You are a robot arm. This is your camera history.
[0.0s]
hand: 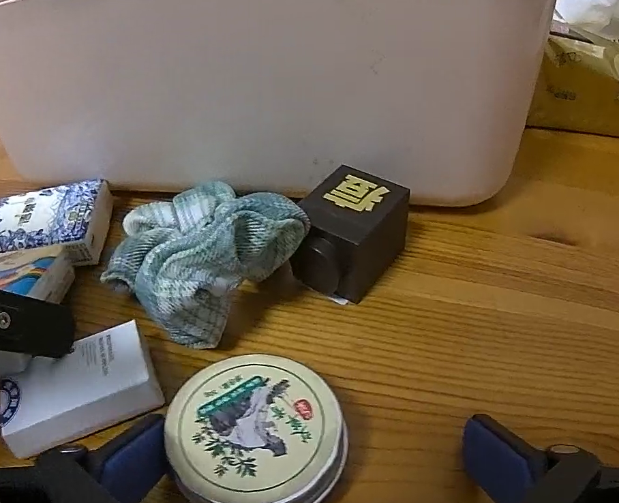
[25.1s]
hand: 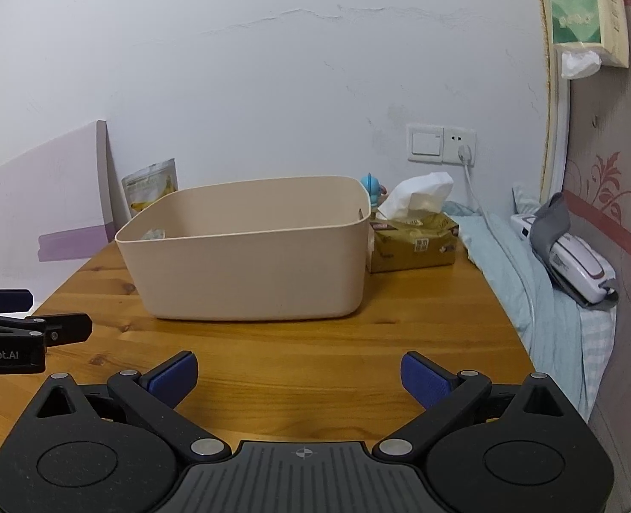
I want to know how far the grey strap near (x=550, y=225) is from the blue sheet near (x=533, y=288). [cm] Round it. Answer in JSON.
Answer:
{"estimate_cm": 16}
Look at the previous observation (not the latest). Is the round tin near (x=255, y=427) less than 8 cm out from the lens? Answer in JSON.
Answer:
{"estimate": false}
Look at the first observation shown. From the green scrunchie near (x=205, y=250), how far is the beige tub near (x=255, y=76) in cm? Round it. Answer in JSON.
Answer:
{"estimate_cm": 7}
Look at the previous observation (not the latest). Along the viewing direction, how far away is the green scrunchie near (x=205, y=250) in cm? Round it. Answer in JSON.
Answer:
{"estimate_cm": 16}
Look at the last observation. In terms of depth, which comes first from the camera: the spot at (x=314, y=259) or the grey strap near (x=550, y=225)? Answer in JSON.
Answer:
{"estimate": "spot at (x=314, y=259)"}
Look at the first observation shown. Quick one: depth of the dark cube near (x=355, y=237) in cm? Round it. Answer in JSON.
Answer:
{"estimate_cm": 18}
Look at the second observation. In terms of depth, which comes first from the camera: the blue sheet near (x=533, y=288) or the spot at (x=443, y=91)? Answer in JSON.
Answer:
{"estimate": "blue sheet near (x=533, y=288)"}
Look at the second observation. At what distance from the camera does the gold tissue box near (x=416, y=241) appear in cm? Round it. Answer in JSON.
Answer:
{"estimate_cm": 42}
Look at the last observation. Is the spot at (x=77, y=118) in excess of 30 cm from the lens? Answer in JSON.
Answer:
{"estimate": true}
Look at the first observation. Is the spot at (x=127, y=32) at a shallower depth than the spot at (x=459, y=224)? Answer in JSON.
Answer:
{"estimate": true}
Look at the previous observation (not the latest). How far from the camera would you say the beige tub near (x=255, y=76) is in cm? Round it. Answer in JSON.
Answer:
{"estimate_cm": 19}
